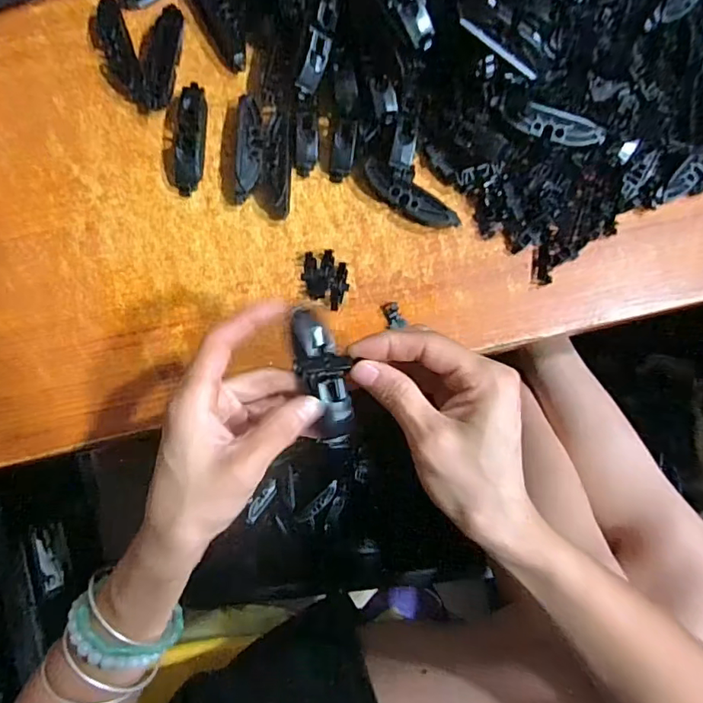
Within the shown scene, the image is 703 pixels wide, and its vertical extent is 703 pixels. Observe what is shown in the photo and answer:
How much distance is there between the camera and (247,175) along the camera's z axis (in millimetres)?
373

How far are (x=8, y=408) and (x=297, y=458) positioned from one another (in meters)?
0.450

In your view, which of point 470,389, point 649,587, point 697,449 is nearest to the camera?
point 470,389

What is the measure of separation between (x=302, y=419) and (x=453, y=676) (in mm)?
225

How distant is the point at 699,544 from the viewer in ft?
1.414

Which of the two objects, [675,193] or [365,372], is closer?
[365,372]

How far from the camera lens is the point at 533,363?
0.555 meters

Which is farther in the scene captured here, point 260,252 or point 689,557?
point 689,557

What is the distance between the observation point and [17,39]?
1.279 ft

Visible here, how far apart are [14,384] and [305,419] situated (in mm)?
221

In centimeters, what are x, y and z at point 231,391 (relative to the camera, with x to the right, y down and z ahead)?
(-6.5, 2.2, 27.3)

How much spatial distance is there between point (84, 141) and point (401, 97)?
232 millimetres

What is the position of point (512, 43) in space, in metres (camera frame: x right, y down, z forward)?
(0.103, -0.197, 0.349)

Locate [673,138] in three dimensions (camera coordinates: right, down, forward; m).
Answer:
(0.229, -0.151, 0.389)

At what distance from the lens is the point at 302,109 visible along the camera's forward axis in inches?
14.92

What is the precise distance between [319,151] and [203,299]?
14.1 cm

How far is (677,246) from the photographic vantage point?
15.95 inches

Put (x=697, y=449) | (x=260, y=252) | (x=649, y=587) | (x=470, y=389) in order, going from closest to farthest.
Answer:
(x=470, y=389)
(x=260, y=252)
(x=649, y=587)
(x=697, y=449)

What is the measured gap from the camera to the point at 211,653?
0.504 m

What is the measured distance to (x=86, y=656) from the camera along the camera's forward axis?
265 mm

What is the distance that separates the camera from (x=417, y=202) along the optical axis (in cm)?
37.7

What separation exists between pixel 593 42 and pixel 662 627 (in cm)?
36.0
